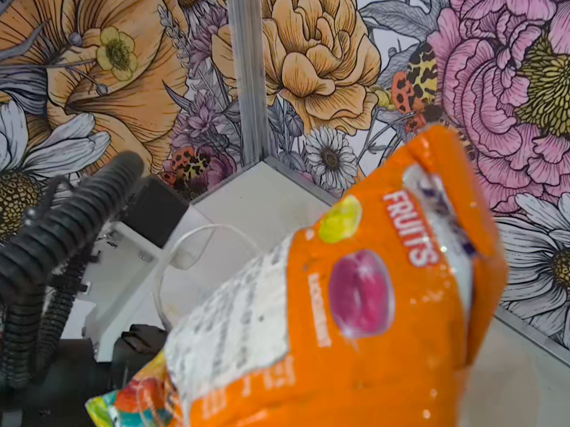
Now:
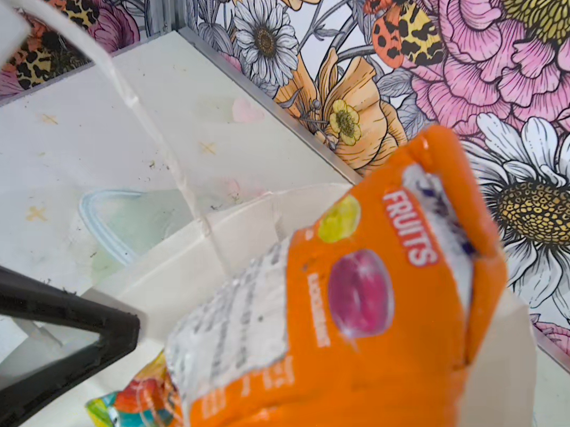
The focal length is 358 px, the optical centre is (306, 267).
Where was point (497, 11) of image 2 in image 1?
[512, 119]
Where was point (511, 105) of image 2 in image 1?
[543, 185]
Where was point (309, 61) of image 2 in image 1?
[366, 169]
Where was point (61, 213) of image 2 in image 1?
[187, 307]
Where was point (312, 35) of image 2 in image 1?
[366, 151]
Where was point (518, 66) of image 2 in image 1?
[540, 155]
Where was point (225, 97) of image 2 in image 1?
[301, 204]
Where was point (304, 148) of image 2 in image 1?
hidden
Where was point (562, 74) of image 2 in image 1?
out of view
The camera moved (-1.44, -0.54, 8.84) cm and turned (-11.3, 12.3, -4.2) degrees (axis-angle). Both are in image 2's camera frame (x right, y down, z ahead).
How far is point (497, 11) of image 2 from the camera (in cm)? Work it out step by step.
In image 1: (512, 119)
Lens distortion: small, but non-square pixels can throw off triangulation
Depth by eye: about 34.6 cm
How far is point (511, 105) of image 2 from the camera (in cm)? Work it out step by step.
In image 1: (543, 185)
Lens distortion: small, but non-square pixels can throw off triangulation
Depth by eye: about 38.4 cm
